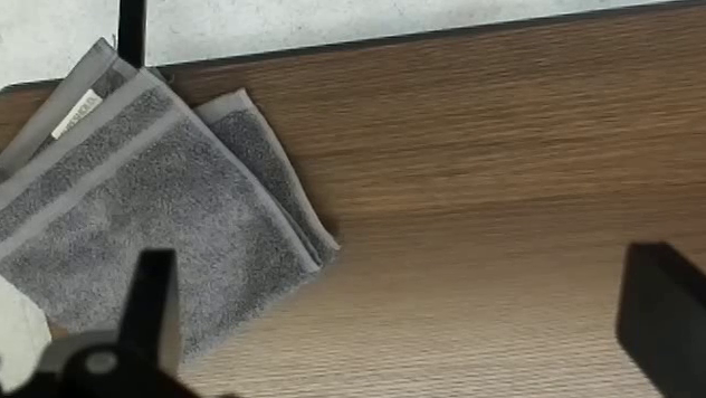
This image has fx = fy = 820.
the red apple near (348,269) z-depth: Can't see any red apple.
camera range to the spot at pixel (313,329): 54 centimetres.
Distance (the spot at pixel (426,303), the folded grey terry towel near (159,215)): 18 centimetres.
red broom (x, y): Not found.
straight-line distance the brown wood-grain worktop near (532,197) to the spot at pixel (51,313): 31 centimetres.
